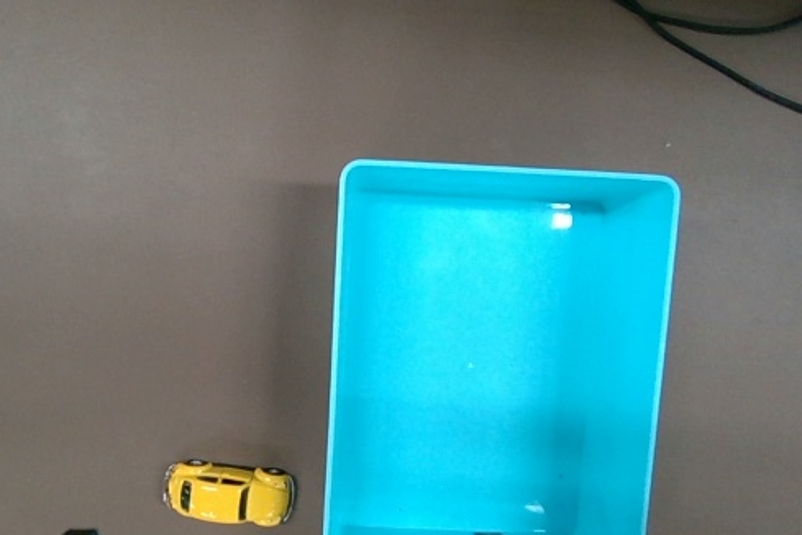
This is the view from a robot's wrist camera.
Moving the yellow beetle car which way, right or left, would make it more off-centre in the picture? left
Relative to the yellow beetle car, is steering to the right a move away from or toward it? away from
